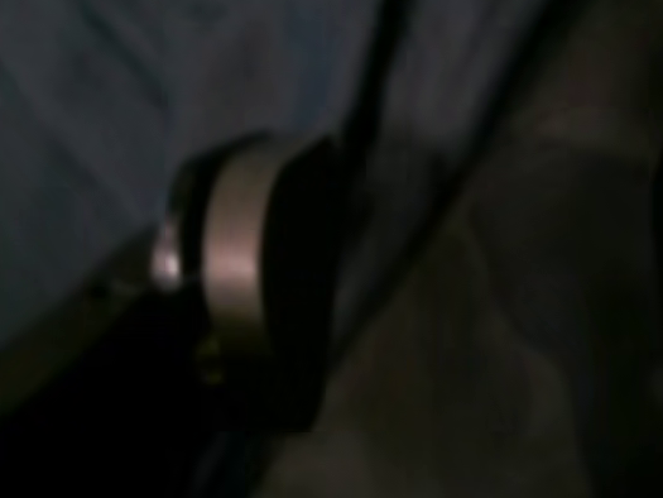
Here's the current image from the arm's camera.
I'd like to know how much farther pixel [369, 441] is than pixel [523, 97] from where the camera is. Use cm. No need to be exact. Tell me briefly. Around 6 centimeters, I think.
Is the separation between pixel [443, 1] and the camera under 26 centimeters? yes
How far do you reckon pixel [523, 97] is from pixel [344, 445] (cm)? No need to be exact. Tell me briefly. Around 10 centimeters, point to point.
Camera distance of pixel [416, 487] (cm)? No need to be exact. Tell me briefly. Roughly 16 centimeters.
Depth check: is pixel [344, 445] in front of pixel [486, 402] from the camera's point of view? no
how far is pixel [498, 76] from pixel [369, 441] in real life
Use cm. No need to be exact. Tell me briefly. Estimated: 10 centimeters.
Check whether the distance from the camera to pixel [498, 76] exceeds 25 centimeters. no
